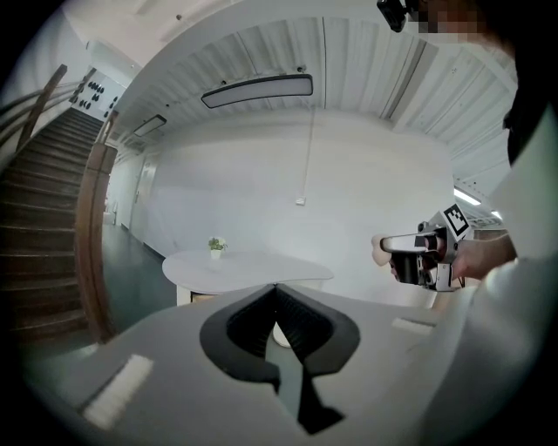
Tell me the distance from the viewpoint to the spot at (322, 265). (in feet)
From the lens, the spot at (322, 265) is about 4.0 ft away.
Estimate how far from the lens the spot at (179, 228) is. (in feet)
Seen from the camera, the spot at (179, 228) lies at a depth of 5.9 ft.
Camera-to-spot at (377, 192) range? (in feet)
From the viewpoint of this photo, the spot at (377, 192) is 3.8 ft away.
